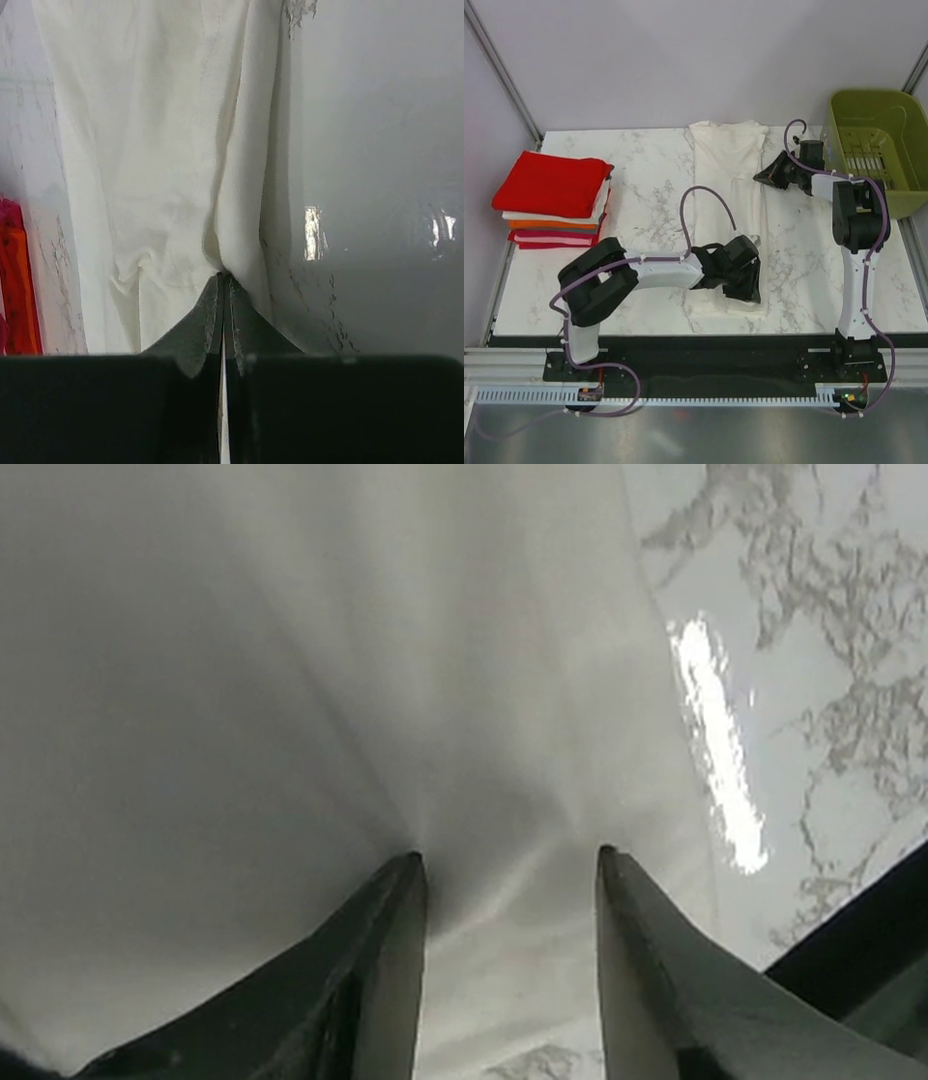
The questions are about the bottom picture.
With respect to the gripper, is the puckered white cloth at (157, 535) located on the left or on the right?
left
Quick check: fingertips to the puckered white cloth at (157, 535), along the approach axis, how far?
roughly 1.1 centimetres
